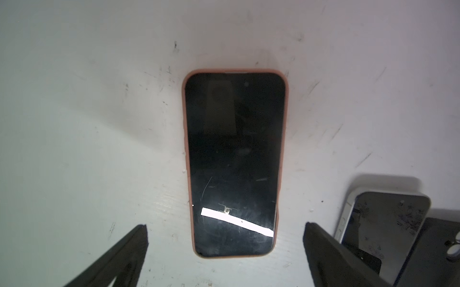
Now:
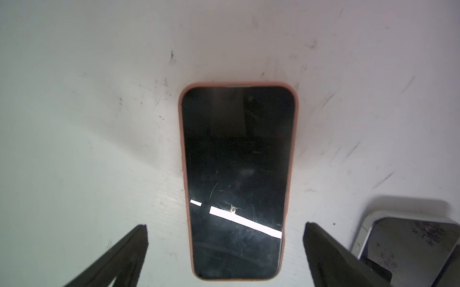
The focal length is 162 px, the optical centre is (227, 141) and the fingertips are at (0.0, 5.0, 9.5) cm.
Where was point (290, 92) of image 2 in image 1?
[282, 79]
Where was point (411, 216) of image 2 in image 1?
[388, 190]
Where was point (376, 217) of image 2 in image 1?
[358, 192]
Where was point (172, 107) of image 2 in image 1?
[175, 93]
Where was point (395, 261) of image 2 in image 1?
[379, 243]
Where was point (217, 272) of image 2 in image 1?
[216, 249]
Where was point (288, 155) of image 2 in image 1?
[280, 141]
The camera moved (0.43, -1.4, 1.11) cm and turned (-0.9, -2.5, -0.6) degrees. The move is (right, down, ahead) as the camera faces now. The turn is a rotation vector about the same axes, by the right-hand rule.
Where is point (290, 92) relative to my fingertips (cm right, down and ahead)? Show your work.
Same point in image 1: (282, 79)
Lens distortion: small
Corrected for the turn = (282, 79) rotated by (0.9, 2.5, 0.6) degrees = (291, 76)
Disparity in y = 76 - 92 = -16 px
Pixels from centre = 76 - 141 = -65 px
Depth = (focal length · move down - pixels from centre · move ahead) / disparity = (162 · (-1.4) - (-65) · 1.11) / (-16) = (-226.8 - (-72.15)) / (-16) = -154.65 / (-16) = 9.7 cm
Right of the camera = (x - centre x) · depth / focal length = (290 - 227) · 9.7 / 162 = 3.8 cm
Down from the camera = (y - centre y) · depth / focal length = (92 - 141) · 9.7 / 162 = -2.9 cm
Offset = (right, down, depth) - fingertips = (3.8, -2.9, 9.7) - (0.0, 5.0, 9.5) = (3.8, -7.9, 0.2) cm
Would the fingertips close on that exact spot? no
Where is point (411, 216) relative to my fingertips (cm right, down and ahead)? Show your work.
Same point in image 1: (388, 190)
Lens distortion: small
Corrected for the turn = (388, 190) rotated by (0.9, 2.5, 0.6) degrees = (401, 191)
Disparity in y = 191 - 216 = -25 px
Pixels from centre = 191 - 141 = 50 px
Depth = (focal length · move down - pixels from centre · move ahead) / disparity = (162 · (-1.4) - 50 · 1.11) / (-25) = (-226.8 - 55.5) / (-25) = -282.3 / (-25) = 11.3 cm
Right of the camera ≈ 13.0 cm
Down from the camera ≈ 4.9 cm
Offset = (right, down, depth) - fingertips = (13.0, 4.9, 11.3) - (0.0, 5.0, 9.5) = (13.0, -0.1, 1.8) cm
Would the fingertips close on that exact spot? no
